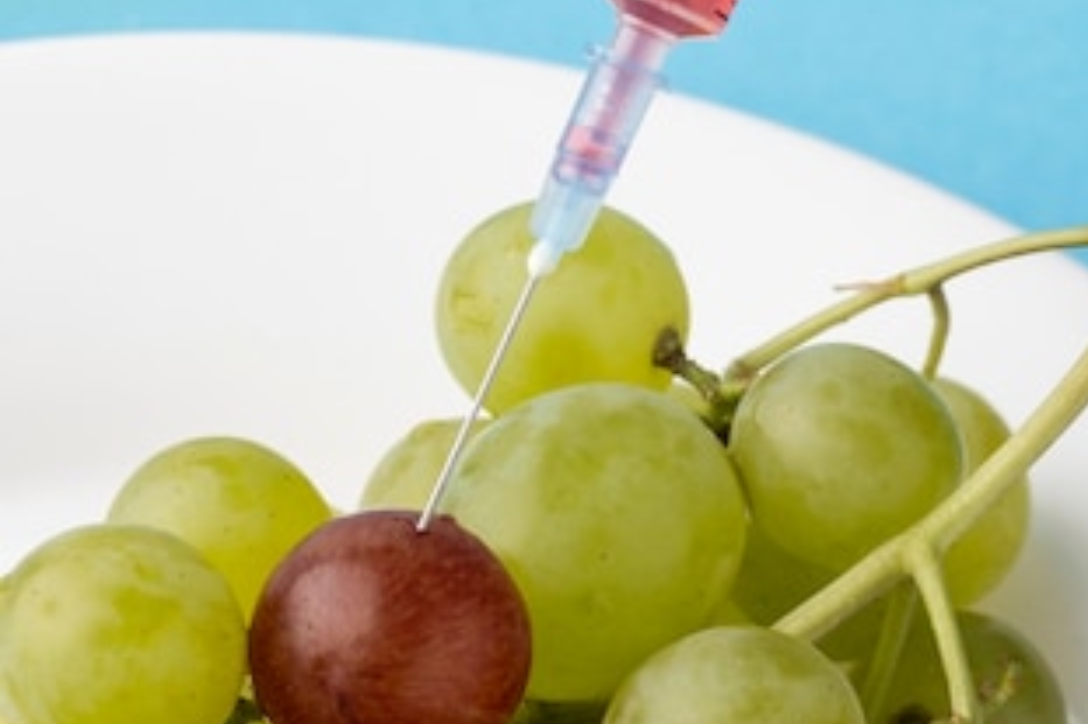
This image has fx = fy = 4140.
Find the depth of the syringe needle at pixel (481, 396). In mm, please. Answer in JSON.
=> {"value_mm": 305}
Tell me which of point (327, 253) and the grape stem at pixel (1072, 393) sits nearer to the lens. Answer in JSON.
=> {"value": "grape stem at pixel (1072, 393)"}
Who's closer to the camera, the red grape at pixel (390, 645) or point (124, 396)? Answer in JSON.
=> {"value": "red grape at pixel (390, 645)"}
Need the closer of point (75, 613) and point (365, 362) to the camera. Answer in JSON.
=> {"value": "point (75, 613)"}
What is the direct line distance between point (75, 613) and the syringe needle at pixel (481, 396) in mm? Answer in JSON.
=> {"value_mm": 38}
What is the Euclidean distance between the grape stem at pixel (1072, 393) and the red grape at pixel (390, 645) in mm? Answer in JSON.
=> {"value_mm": 57}
